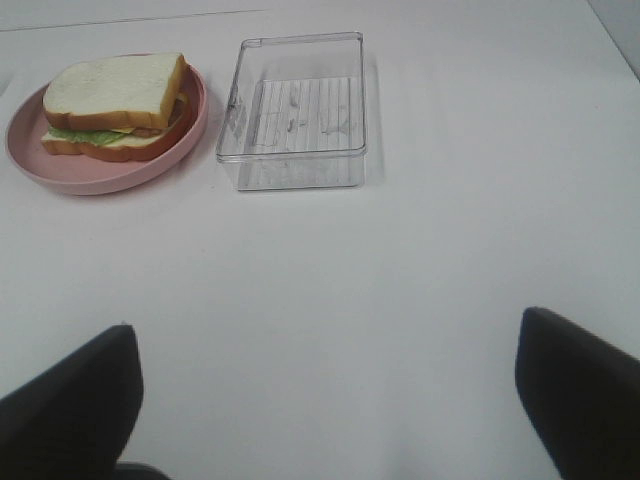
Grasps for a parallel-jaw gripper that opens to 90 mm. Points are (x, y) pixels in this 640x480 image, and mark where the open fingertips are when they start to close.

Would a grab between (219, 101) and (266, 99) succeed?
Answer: Yes

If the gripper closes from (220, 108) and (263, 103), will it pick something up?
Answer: Yes

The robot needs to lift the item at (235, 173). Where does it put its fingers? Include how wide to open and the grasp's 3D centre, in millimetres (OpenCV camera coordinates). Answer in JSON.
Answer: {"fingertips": [[219, 121], [258, 116]], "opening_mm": 40, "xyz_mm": [-83, -106, 512]}

